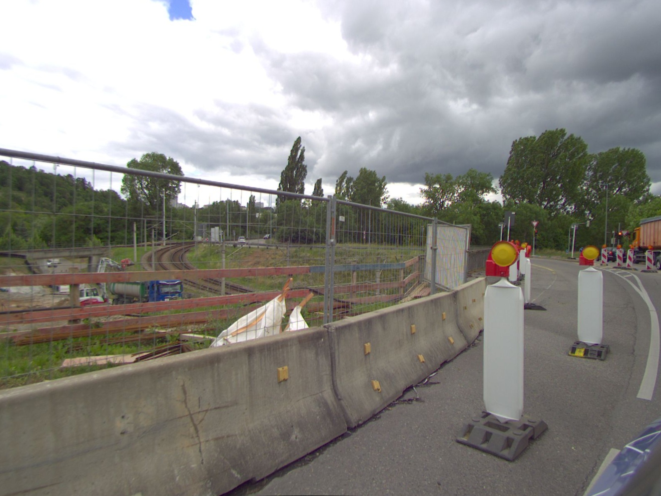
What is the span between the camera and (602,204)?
79.2 metres

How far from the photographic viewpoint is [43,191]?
87.9 inches

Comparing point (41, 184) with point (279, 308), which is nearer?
point (41, 184)

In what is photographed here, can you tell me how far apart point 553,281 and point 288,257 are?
33040 mm

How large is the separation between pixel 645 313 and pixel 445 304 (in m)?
6.61

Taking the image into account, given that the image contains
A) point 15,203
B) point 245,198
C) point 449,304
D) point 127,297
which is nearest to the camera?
point 15,203

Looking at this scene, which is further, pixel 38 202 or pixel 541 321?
pixel 541 321

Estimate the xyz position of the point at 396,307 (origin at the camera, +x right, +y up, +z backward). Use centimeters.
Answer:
(145, -126, -915)

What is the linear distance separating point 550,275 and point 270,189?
19822 millimetres

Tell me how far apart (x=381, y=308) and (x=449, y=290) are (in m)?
2.37

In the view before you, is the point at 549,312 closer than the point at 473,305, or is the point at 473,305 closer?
the point at 473,305

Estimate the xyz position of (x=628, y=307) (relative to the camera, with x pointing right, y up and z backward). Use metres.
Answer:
(7.45, -1.43, -10.69)

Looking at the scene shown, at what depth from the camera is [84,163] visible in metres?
2.40

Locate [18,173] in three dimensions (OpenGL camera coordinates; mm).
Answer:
(-1710, 391, -2159)

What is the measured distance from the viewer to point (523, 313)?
31.0ft

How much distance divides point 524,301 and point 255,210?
10.1m

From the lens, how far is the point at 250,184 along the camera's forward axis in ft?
11.3

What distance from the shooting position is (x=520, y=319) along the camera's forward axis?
8721 millimetres

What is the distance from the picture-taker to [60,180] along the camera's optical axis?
2.35 metres

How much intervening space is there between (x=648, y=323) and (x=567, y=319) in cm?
139

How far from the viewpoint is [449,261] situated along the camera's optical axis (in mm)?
12188

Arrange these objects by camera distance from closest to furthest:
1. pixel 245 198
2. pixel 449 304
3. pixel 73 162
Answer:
1. pixel 73 162
2. pixel 245 198
3. pixel 449 304

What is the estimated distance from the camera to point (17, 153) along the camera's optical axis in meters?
2.17
